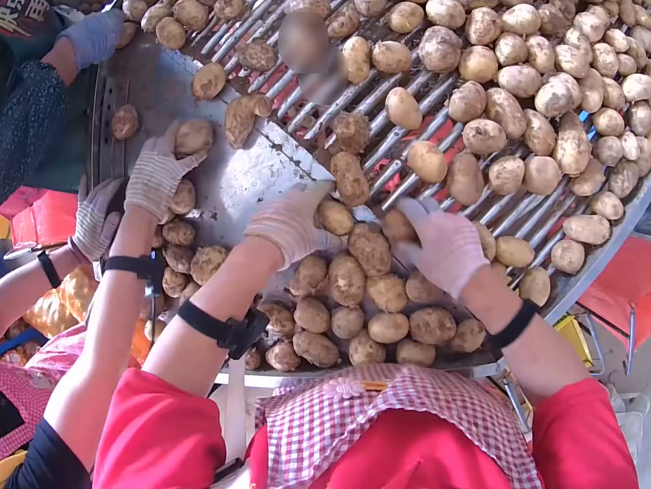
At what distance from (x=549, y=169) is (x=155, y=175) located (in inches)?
22.66

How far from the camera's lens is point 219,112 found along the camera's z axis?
1.556 ft

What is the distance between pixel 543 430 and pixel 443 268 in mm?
225

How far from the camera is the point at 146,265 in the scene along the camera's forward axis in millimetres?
431

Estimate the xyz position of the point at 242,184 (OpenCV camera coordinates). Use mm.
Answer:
(-131, -96, 495)

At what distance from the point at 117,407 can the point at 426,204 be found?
42.3cm

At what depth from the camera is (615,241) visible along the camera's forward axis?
14.46 inches

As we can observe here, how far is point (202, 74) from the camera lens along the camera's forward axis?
41.5 cm

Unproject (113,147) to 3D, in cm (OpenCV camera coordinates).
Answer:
(-40.1, -18.8, 50.1)

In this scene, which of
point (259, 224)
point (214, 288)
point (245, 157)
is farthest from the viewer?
point (245, 157)

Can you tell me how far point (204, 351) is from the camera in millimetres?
317

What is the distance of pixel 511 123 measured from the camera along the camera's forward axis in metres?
0.37

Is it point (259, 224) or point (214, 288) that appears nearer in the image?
point (214, 288)

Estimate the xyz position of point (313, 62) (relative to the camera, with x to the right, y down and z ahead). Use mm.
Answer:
(-14, -255, 403)

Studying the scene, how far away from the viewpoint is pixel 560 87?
1.057 ft

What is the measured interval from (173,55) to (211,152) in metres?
0.20

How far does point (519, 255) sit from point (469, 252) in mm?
122

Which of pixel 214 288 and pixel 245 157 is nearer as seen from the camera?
pixel 214 288

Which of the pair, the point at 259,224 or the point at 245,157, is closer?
the point at 259,224

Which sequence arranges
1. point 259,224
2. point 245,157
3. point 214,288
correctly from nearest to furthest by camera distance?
point 214,288, point 259,224, point 245,157

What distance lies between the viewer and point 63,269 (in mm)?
446

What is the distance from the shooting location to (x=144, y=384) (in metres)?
0.26

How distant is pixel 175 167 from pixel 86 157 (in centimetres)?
23.5
